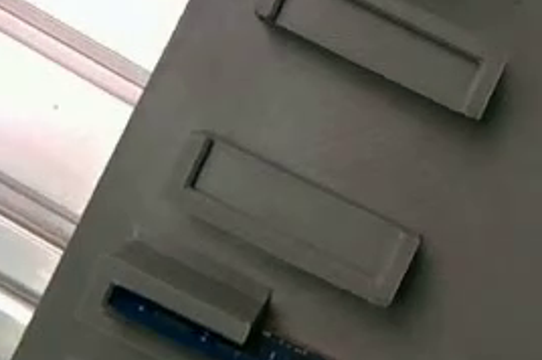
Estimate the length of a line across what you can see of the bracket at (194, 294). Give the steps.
True span ≈ 3.5 cm
Endpoints: (105, 263), (259, 317)
Span in the image = sqrt((259 - 105)^2 + (317 - 263)^2) = 163 px
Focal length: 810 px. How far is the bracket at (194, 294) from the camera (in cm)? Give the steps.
Distance from the camera = focal length * true span / span in the image = 810 * 3.5 / 163 = 17.4 cm
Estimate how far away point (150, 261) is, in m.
0.180
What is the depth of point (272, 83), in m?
0.195
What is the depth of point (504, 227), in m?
0.195
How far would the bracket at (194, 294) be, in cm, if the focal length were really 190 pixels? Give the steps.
Distance from the camera = focal length * true span / span in the image = 190 * 3.5 / 163 = 4.1 cm
